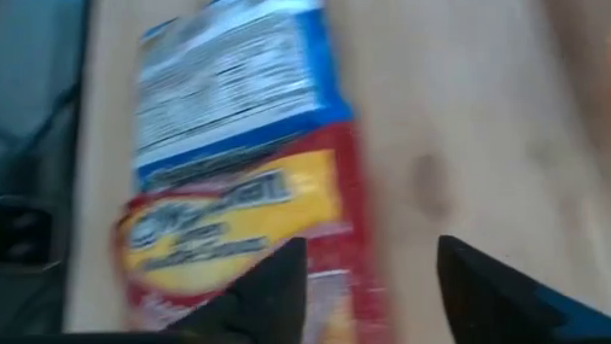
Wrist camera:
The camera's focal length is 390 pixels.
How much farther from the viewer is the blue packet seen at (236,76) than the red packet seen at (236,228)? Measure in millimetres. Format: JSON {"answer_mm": 29}
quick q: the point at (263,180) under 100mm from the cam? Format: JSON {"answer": false}
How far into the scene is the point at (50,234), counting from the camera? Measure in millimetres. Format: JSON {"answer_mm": 280}
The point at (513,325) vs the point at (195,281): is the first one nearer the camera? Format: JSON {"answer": true}
